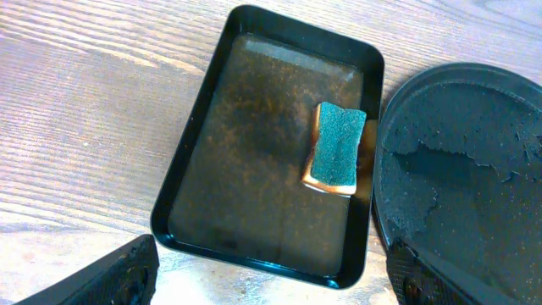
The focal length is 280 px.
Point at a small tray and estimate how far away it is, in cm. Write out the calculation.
Position in the image: (246, 152)
Edges: (250, 267), (313, 26)
Apparent span = √((313 − 250)² + (267 − 26)²) = 249 px
Actual span ≈ 26.5 cm
Depth = focal length × actual span ÷ apparent span = 280 × 26.5 ÷ 249 = 29.8 cm
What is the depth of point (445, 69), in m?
0.365
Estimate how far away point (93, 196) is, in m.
0.254
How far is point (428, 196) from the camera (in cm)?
31.5
